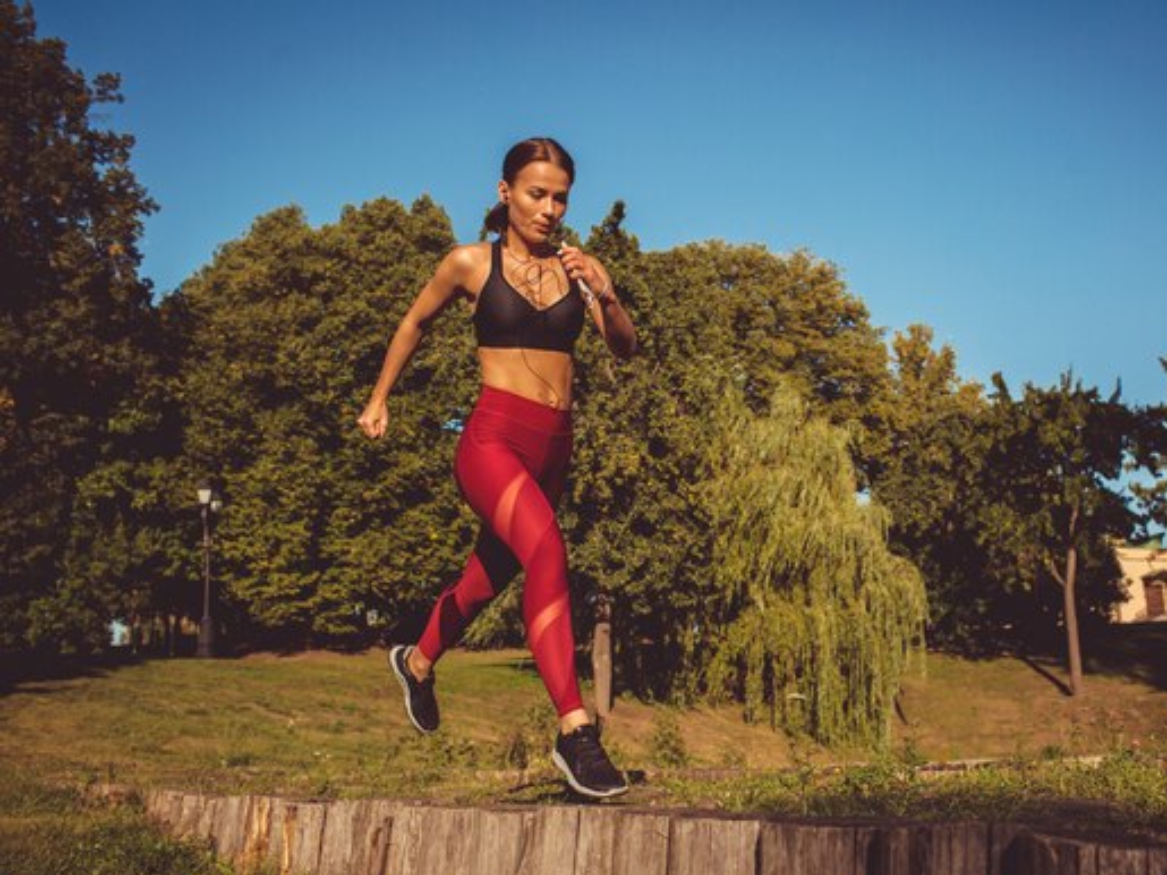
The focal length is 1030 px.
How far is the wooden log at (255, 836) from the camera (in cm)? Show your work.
Endpoints: (261, 796), (252, 867)
Physical size ≈ 36.5 cm
Size in the image = √((261 - 252)² + (867 - 796)²) = 72 px
Distance = focal length × physical size / size in the image = 1030 × 36.5 / 72 = 522.2 cm
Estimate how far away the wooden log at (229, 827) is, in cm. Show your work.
Endpoints: (233, 795), (227, 858)
Physical size ≈ 33.8 cm
Size in the image = √((233 - 227)² + (858 - 795)²) = 63 px
Distance = focal length × physical size / size in the image = 1030 × 33.8 / 63 = 552.6 cm
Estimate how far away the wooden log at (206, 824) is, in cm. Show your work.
Endpoints: (213, 796), (206, 846)
Physical size ≈ 28.3 cm
Size in the image = √((213 - 206)² + (846 - 796)²) = 50 px
Distance = focal length × physical size / size in the image = 1030 × 28.3 / 50 = 583.0 cm
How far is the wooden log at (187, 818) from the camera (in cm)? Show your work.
Endpoints: (192, 794), (186, 837)
Physical size ≈ 25.1 cm
Size in the image = √((192 - 186)² + (837 - 794)²) = 43 px
Distance = focal length × physical size / size in the image = 1030 × 25.1 / 43 = 601.2 cm
